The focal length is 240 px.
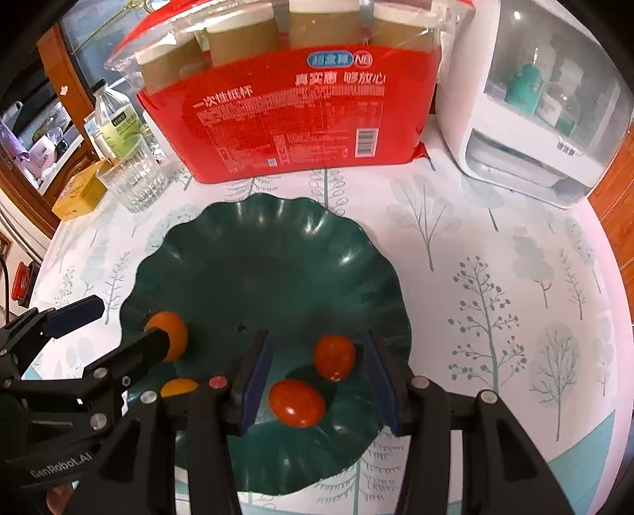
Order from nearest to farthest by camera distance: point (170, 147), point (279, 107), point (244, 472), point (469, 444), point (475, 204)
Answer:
point (469, 444) → point (244, 472) → point (279, 107) → point (475, 204) → point (170, 147)

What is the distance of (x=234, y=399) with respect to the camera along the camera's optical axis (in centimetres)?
6.7

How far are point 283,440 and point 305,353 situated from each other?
67 mm

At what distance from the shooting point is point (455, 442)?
128mm

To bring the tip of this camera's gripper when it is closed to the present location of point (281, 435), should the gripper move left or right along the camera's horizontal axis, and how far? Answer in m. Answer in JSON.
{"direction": "left", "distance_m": 0.026}

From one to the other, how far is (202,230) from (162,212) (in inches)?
4.25

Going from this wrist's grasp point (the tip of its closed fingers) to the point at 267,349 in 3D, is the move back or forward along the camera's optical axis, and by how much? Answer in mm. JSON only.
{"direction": "back", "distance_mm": 26}

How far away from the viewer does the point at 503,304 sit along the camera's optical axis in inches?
6.72

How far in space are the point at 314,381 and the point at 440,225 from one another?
0.181m

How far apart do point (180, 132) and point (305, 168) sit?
14.2 cm

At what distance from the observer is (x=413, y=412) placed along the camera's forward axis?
0.201 ft

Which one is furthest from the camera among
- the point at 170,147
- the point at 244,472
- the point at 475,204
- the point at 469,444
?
the point at 170,147

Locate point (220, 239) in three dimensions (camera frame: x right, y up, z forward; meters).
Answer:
(-0.089, 0.030, 0.207)

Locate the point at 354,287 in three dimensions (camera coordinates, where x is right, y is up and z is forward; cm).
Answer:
(2.7, -1.1, 17.6)

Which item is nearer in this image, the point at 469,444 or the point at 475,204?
the point at 469,444

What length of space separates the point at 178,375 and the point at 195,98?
0.760 feet

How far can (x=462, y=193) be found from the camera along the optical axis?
228 mm

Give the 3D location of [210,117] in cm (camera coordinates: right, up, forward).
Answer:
(-9.6, 13.9, 16.9)

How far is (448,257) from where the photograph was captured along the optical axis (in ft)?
0.643

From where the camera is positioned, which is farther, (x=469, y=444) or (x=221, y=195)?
(x=221, y=195)

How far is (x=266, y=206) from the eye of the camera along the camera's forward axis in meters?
0.208

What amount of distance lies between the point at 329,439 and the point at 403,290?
0.125 m

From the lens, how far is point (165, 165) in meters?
0.301

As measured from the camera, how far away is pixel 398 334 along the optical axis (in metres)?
0.149

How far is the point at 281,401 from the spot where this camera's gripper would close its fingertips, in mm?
47

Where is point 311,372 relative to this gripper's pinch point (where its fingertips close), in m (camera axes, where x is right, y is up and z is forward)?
(-0.006, -0.034, 0.030)
